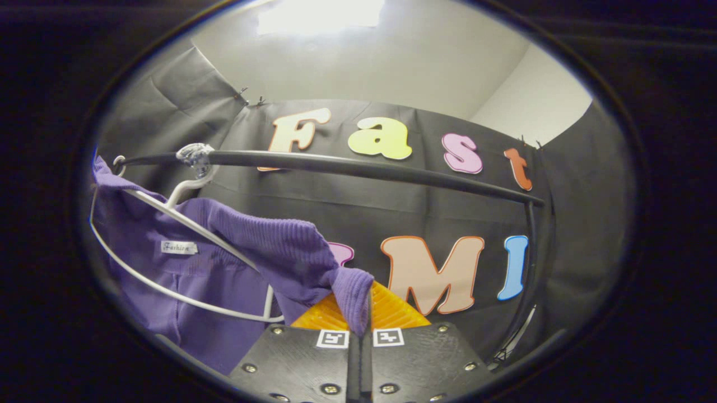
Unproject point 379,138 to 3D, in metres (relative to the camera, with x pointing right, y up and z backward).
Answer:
(0.074, 0.282, -0.615)

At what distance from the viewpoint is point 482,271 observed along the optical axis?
0.439 metres

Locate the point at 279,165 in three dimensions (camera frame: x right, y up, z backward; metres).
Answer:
(-0.076, 0.043, -0.155)

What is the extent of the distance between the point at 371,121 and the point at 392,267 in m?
0.613

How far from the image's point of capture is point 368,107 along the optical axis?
710mm

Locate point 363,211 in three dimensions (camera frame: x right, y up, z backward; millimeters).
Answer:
(12, -19, -494)

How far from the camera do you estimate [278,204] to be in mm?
503

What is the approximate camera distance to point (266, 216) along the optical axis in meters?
0.490

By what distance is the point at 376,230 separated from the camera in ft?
1.553

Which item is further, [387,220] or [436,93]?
[436,93]

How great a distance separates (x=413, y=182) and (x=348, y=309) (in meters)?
0.138

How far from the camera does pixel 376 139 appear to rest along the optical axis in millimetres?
614

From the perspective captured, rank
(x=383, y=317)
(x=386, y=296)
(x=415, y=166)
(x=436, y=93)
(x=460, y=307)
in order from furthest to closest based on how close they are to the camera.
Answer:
(x=436, y=93) → (x=415, y=166) → (x=460, y=307) → (x=386, y=296) → (x=383, y=317)

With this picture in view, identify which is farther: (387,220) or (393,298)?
(387,220)

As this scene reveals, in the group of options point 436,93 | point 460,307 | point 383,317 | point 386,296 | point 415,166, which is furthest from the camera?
point 436,93

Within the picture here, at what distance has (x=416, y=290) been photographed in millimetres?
413

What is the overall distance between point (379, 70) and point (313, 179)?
164.8 centimetres

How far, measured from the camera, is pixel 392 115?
0.692 metres

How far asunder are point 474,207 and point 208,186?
0.920 metres

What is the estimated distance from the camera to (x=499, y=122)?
128.2 centimetres

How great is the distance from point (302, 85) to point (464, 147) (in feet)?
5.867

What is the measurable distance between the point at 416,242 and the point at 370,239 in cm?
12.1

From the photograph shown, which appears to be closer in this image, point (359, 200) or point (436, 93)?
point (359, 200)
